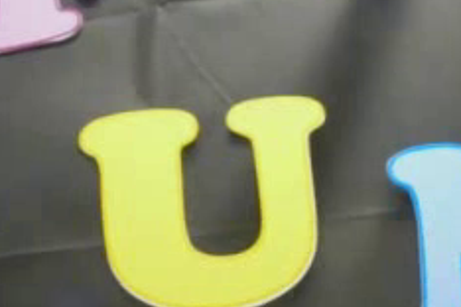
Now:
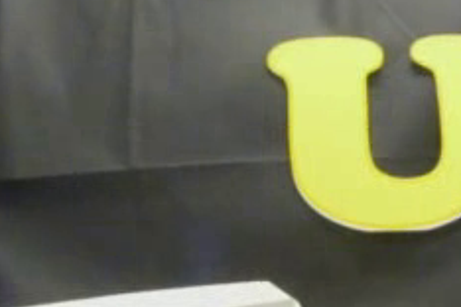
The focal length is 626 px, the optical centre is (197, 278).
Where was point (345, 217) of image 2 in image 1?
[165, 301]
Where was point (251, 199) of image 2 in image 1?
[69, 287]
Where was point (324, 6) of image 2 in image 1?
[140, 76]
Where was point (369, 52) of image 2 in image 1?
[183, 123]
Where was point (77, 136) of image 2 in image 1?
out of view
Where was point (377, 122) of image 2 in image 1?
[193, 198]
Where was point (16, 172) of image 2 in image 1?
out of view
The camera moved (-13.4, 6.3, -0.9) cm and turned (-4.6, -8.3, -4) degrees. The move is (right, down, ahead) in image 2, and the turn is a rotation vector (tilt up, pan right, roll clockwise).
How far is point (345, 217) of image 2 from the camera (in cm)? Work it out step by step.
In image 1: (165, 301)
Lens distortion: too large to triangulate
Depth ≈ 89.8 cm
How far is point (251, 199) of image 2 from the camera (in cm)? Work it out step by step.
In image 1: (69, 287)
Lens distortion: too large to triangulate
Depth ≈ 93.4 cm
